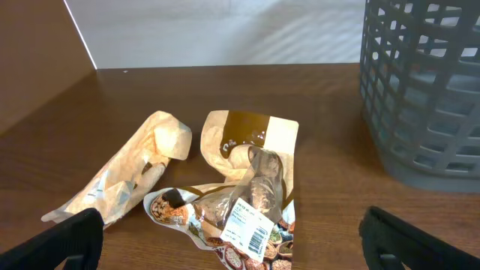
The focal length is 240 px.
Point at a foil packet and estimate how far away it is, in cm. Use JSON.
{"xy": [115, 190], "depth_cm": 24.5}
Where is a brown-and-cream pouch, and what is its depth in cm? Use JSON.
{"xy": [234, 214], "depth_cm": 21.9}
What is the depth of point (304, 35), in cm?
55.2
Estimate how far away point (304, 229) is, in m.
0.254
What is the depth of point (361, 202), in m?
0.273
